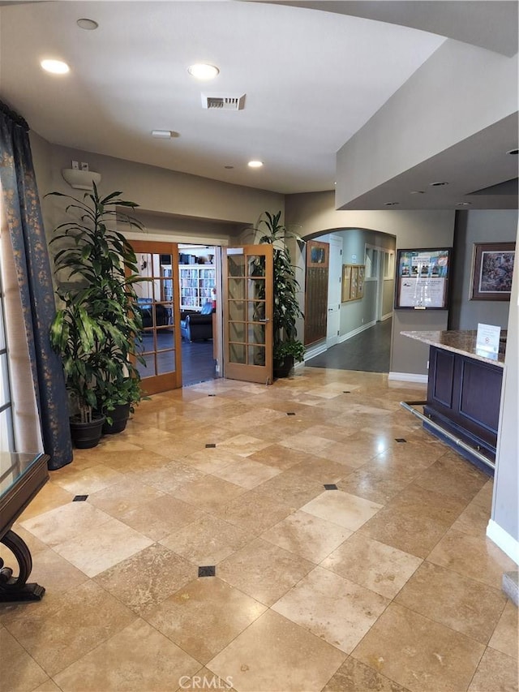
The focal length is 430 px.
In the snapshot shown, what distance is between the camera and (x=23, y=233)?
3.30 m

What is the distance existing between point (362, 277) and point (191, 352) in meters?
5.51

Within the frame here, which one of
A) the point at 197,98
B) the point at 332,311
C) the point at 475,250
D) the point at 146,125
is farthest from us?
the point at 332,311

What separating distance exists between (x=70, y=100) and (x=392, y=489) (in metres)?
3.81

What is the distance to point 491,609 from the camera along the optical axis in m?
2.12

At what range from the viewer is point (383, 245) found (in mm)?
13891

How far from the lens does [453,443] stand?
4113mm

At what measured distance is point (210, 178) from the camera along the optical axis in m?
5.91

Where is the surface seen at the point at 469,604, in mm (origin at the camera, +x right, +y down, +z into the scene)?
(1050, 1296, 2146)

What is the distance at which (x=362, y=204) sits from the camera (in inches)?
183

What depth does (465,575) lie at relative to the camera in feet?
7.73

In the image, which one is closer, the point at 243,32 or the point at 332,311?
the point at 243,32

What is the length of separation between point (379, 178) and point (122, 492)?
3244mm

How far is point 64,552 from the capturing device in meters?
2.55

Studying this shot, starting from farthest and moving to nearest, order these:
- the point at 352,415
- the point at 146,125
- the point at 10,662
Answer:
1. the point at 352,415
2. the point at 146,125
3. the point at 10,662

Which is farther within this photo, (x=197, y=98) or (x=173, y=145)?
(x=173, y=145)

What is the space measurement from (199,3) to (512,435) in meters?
2.79

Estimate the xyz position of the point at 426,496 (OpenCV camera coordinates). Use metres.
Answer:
(1.25, 1.12, 3.21)

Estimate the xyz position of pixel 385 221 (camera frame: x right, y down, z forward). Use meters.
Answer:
(1.90, -1.88, 6.45)

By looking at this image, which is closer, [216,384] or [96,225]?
[96,225]

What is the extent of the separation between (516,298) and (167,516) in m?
2.56

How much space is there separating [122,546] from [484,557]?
2.15 metres

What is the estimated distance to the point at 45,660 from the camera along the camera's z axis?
183 centimetres
